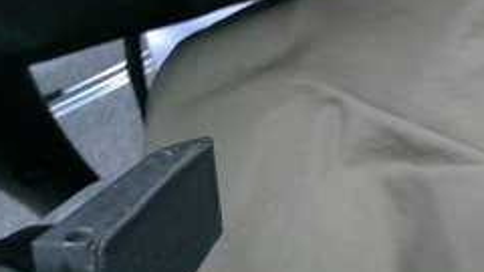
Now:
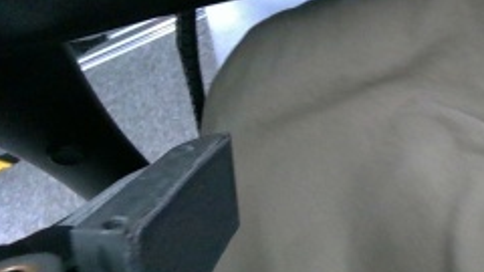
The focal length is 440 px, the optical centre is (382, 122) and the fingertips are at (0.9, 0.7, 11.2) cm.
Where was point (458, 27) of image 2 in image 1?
[315, 29]
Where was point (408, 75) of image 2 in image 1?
[286, 64]
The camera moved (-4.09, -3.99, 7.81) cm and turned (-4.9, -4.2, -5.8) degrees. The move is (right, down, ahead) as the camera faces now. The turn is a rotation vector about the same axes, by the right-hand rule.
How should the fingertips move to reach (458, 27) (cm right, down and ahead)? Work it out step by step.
Match in image 1: (315, 29)
Lens distortion: small
Without the rotation = (315, 29) rotated by (4.9, 4.2, 5.8) degrees = (358, -15)
Disparity in x = 358 - 458 = -100 px
Pixels from centre = 358 - 382 = -24 px
Depth = (focal length * move right - pixels from centre * move ahead) / disparity = (440 * (-4.09) - (-24) * 7.81) / (-100) = (-1799.6 - (-187.44)) / (-100) = -1612.16 / (-100) = 16.1 cm
Right of the camera = (x - centre x) * depth / focal length = (458 - 382) * 16.1 / 440 = 2.8 cm
Down from the camera = (y - centre y) * depth / focal length = (27 - 122) * 16.1 / 440 = -3.5 cm
From the fingertips = (right, down, depth) - fingertips = (2.8, -3.5, 16.1) - (0.9, 0.7, 11.2) = (1.9, -4.2, 4.9) cm
Is that point where the fingertips would close? no
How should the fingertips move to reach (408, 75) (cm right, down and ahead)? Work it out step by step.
Match in image 1: (286, 64)
Lens distortion: small
Without the rotation = (286, 64) rotated by (4.9, 4.2, 5.8) degrees = (326, 18)
Disparity in x = 326 - 408 = -82 px
Pixels from centre = 326 - 382 = -56 px
Depth = (focal length * move right - pixels from centre * move ahead) / disparity = (440 * (-4.09) - (-56) * 7.81) / (-82) = (-1799.6 - (-437.36)) / (-82) = -1362.24 / (-82) = 16.6 cm
Right of the camera = (x - centre x) * depth / focal length = (408 - 382) * 16.6 / 440 = 1.0 cm
Down from the camera = (y - centre y) * depth / focal length = (75 - 122) * 16.6 / 440 = -1.8 cm
From the fingertips = (right, down, depth) - fingertips = (1.0, -1.8, 16.6) - (0.9, 0.7, 11.2) = (0.1, -2.5, 5.4) cm
Is that point where the fingertips would close? no
